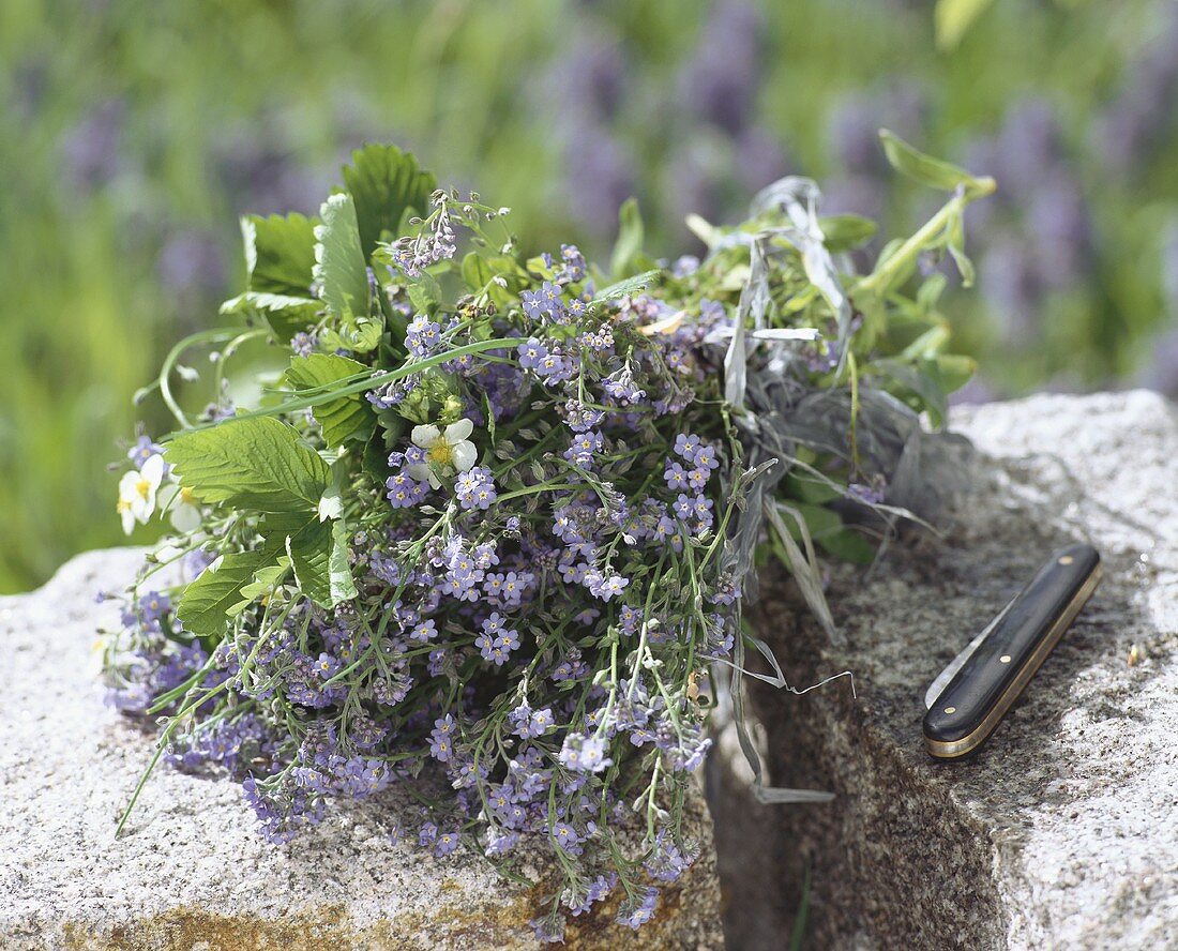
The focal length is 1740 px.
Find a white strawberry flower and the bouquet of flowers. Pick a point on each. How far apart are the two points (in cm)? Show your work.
White strawberry flower: pixel (139, 493), depth: about 52.4 cm
Bouquet of flowers: pixel (523, 508), depth: about 49.0 cm
Difference in the image plane: about 11.7 cm
Depth difference = 52.4 - 49.0 = 3.4 cm
Distance = sqrt(difference in the image plane^2 + depth difference^2) = sqrt(11.7^2 + 3.4^2) = 12.2 cm
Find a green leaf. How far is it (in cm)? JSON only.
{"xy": [250, 466], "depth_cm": 47.3}
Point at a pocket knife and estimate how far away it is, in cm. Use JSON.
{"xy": [1006, 653], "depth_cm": 51.9}
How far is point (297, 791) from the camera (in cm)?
48.7
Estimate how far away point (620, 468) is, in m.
0.496
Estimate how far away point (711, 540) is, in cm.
49.6
